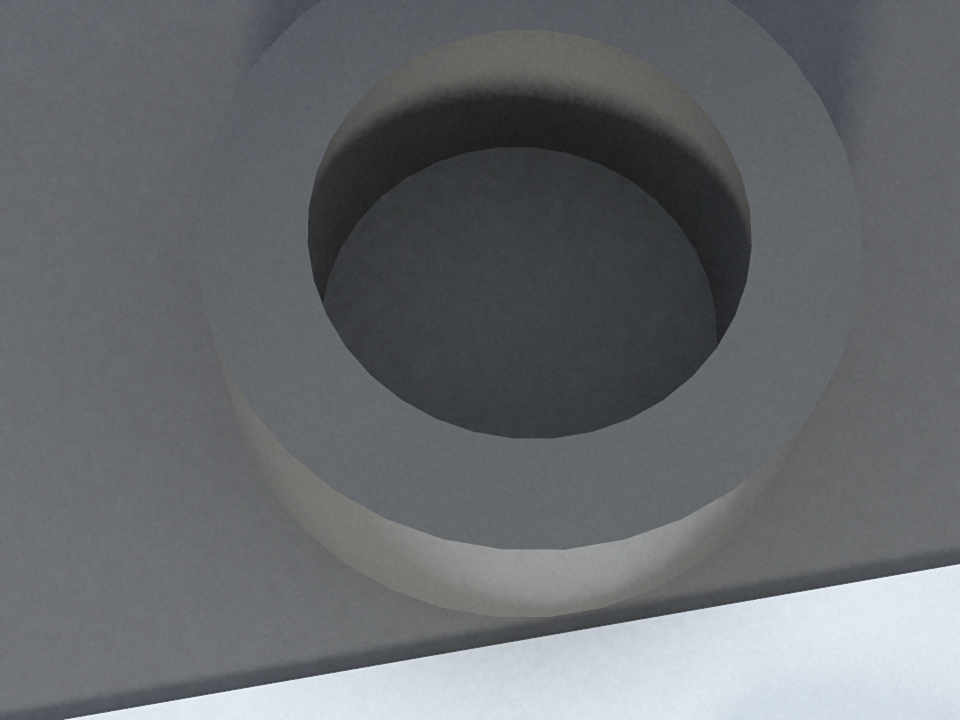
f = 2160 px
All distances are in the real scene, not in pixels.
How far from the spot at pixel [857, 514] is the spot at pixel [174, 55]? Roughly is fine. 16 cm
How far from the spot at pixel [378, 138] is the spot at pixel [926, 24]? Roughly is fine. 12 cm
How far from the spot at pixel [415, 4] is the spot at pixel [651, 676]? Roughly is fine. 13 cm
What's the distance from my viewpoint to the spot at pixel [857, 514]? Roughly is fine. 40 cm
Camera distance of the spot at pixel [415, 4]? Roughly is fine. 38 cm
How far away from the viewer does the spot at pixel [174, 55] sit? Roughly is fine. 43 cm
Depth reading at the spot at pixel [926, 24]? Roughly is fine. 44 cm
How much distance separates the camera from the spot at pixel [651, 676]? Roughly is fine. 39 cm
